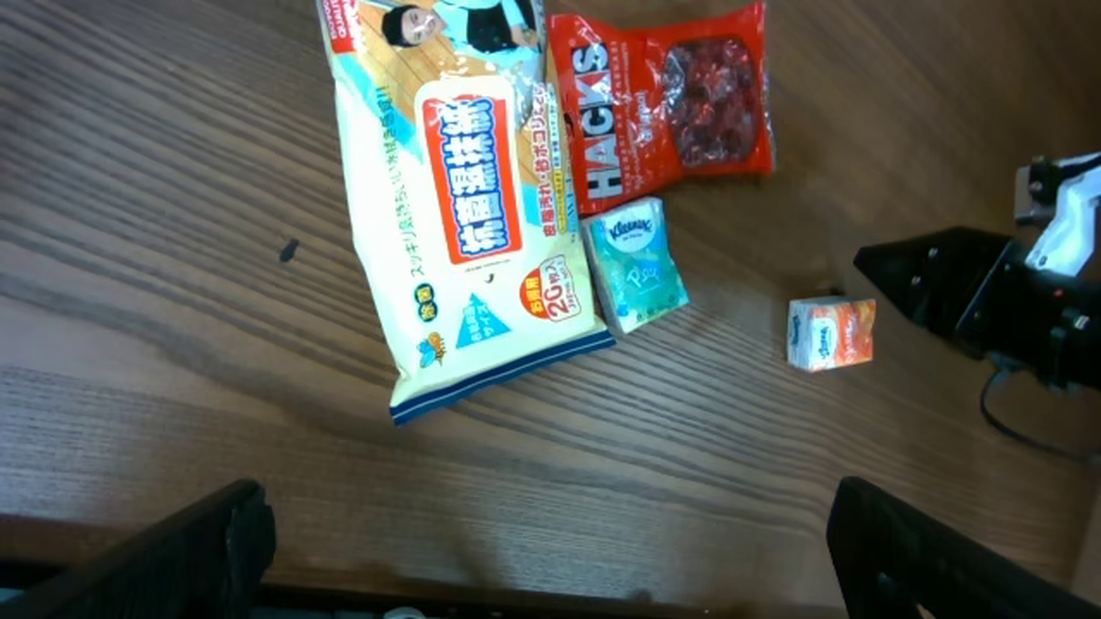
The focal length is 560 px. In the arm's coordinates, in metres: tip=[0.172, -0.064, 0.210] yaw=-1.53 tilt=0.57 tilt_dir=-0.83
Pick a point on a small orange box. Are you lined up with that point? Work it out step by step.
Small orange box: pixel (831, 330)
Going straight down, the gripper lands at: (361, 334)
Gap right in the image ≈ 0.343 m
Gap up in the image ≈ -0.013 m
Image right, in the arm's axes = (cos(yaw), sin(yaw)) = (cos(-1.53), sin(-1.53)) = (0.041, -0.999)
Image up, in the arm's axes = (-sin(yaw), cos(yaw)) = (0.999, 0.041)
Move = gap right · image right + gap up · image up = 0.343 · (0.041, -0.999) + (-0.013) · (0.999, 0.041) = (0.001, -0.343) m
Goal = tip + move = (0.172, -0.064) + (0.001, -0.343) = (0.173, -0.407) m
Distance to move = √(0.001² + (-0.343)²) = 0.343 m
Lined up (within 0.02 m)? 0.343 ≥ 0.02, so no
